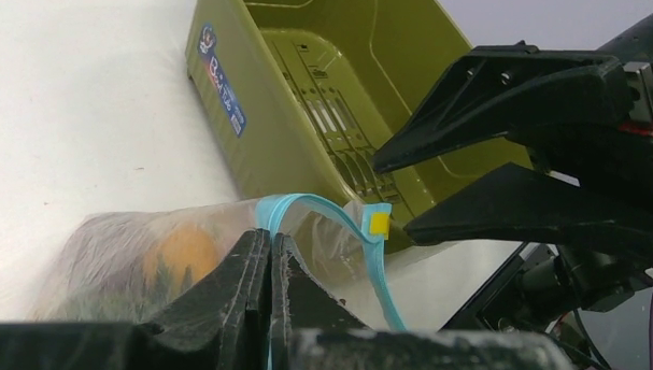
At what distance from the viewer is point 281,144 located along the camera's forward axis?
369mm

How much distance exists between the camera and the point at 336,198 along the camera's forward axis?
12.58 inches

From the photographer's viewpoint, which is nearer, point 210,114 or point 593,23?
point 210,114

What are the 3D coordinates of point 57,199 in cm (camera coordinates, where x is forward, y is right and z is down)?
(38.6, -23.5, 1.3)

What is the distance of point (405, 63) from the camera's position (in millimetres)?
601

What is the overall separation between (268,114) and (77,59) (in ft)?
0.811

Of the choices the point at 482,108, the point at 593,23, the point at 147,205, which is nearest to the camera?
the point at 482,108

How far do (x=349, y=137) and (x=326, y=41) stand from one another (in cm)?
16.6

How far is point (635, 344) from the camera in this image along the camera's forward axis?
652 mm

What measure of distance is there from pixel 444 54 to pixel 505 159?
0.470ft

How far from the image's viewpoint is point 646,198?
20.6 cm

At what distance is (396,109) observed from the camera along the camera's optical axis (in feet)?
2.015

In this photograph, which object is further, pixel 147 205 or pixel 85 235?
pixel 147 205

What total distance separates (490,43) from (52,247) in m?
0.748

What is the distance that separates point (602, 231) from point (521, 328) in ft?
1.296

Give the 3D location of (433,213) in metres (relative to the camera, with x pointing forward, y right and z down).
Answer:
(0.272, 0.060, 0.016)

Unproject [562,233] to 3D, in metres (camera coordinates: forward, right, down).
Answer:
(0.225, 0.109, 0.023)

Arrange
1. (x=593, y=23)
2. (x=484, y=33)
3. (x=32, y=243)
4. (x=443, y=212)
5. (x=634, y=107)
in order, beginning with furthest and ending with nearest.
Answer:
1. (x=484, y=33)
2. (x=593, y=23)
3. (x=32, y=243)
4. (x=443, y=212)
5. (x=634, y=107)

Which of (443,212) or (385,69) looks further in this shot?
(385,69)

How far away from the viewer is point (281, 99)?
35.0 cm

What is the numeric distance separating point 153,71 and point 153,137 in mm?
93

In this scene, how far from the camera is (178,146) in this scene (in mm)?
475

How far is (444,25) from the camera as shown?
0.554 m
